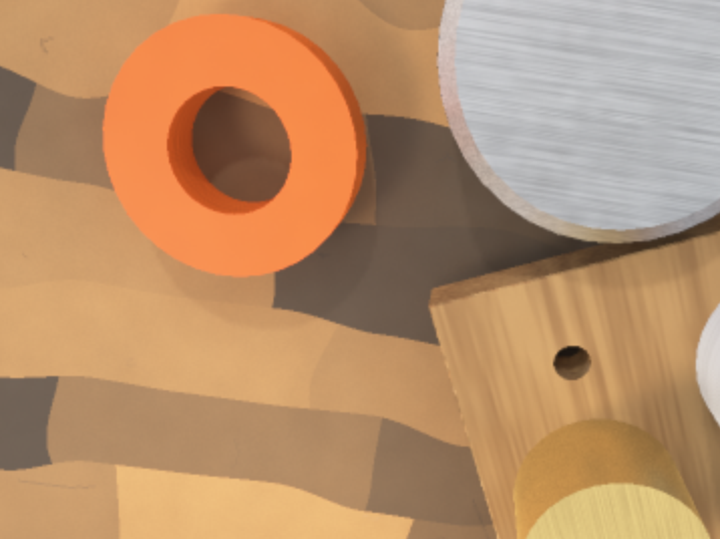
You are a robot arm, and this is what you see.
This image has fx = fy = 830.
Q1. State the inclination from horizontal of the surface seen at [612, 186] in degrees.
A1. approximately 0°

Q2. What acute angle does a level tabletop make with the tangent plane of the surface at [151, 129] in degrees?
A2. approximately 0°

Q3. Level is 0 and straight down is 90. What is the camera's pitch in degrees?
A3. approximately 74°

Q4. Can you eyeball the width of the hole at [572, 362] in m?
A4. approximately 0.010 m

